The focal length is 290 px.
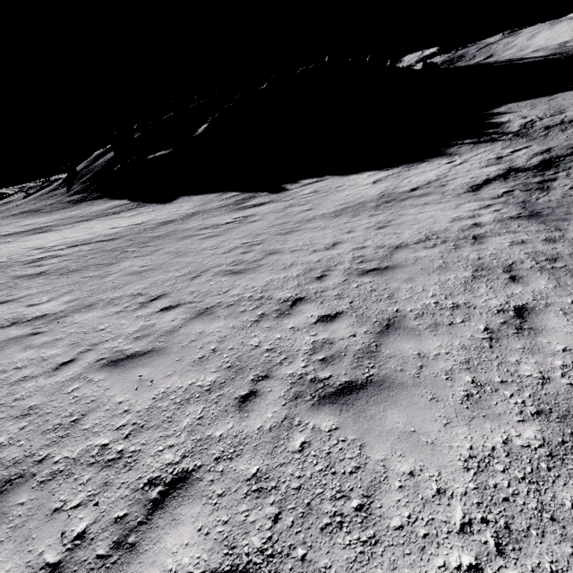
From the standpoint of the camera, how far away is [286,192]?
71.7 ft

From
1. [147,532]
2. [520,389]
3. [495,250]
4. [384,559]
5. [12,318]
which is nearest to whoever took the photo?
[384,559]

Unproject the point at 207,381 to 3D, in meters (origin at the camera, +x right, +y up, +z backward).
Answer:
(-1.26, -1.52, -4.56)

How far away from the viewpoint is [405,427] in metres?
3.34

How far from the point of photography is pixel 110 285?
9688mm

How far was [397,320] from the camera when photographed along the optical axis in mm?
5289

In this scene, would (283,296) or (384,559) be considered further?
(283,296)

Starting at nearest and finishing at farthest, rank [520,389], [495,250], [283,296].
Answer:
1. [520,389]
2. [283,296]
3. [495,250]

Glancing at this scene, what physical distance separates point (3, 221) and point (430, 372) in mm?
54774

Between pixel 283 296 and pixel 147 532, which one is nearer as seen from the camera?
pixel 147 532

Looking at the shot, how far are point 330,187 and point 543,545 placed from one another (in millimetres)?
20151

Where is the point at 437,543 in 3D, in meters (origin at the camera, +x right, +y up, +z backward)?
(1.24, -2.12, -2.36)

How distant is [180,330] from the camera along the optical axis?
6148 mm

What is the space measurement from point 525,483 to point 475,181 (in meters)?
15.1

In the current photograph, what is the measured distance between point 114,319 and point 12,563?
517cm

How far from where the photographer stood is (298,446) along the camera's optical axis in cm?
333

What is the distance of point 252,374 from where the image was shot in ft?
15.0

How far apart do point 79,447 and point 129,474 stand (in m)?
1.02

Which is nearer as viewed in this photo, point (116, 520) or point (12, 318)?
point (116, 520)

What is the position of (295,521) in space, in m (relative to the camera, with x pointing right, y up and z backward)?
(0.09, -2.18, -2.65)

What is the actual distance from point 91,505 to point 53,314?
22.8 feet

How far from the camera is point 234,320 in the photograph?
6.18m

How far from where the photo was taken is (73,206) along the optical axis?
3978cm
